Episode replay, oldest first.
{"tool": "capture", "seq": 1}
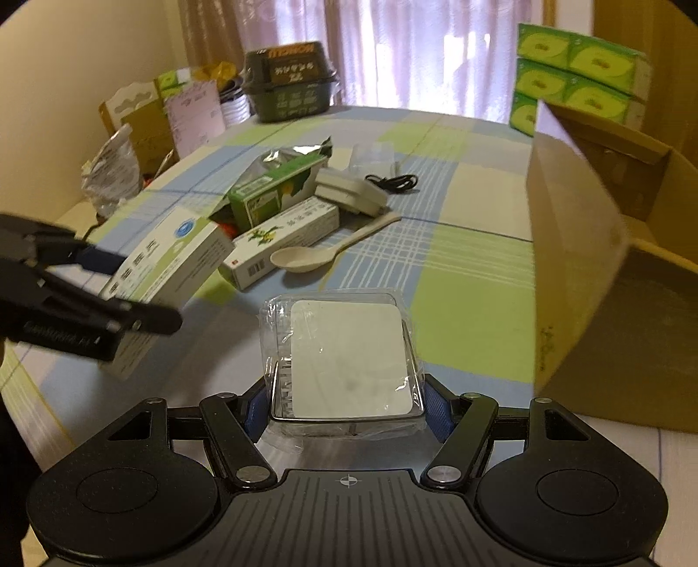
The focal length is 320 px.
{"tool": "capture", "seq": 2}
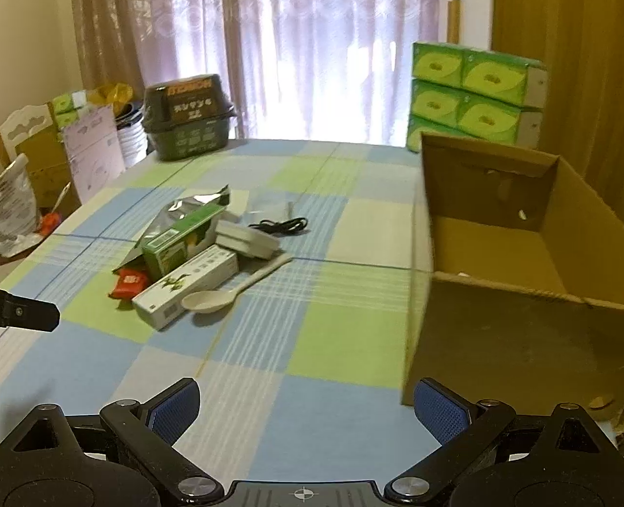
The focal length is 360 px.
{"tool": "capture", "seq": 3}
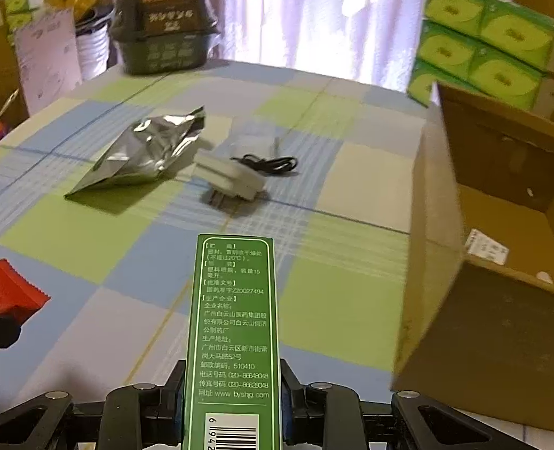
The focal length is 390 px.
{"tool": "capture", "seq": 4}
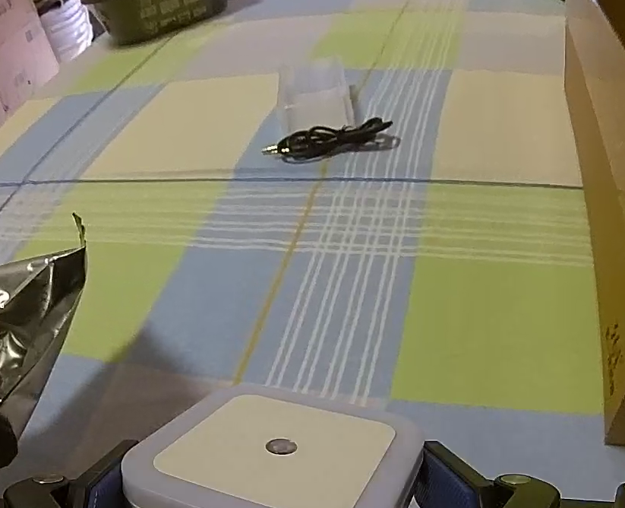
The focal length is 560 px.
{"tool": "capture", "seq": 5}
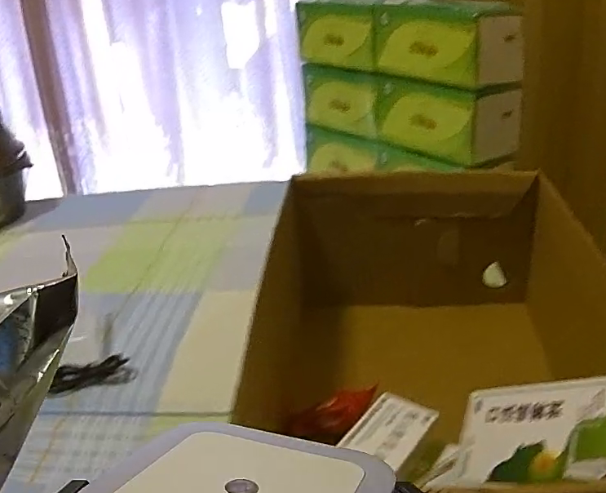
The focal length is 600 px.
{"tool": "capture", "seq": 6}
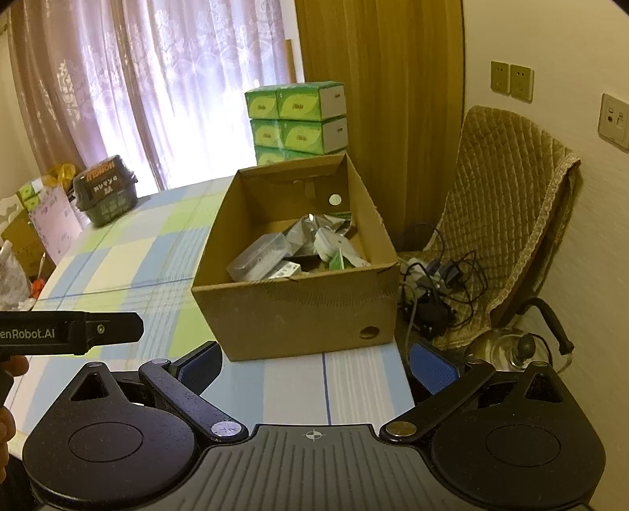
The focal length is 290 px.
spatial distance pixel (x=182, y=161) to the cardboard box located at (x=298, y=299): 167 centimeters
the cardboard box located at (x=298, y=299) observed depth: 30 centimeters
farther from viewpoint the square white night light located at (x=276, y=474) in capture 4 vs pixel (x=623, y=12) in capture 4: pixel (x=623, y=12) in capture 4
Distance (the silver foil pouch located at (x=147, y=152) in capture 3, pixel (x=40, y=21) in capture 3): 110 centimeters
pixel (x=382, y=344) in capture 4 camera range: 28 centimeters
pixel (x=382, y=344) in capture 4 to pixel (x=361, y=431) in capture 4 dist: 15 centimeters
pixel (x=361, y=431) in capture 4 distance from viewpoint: 13 centimeters
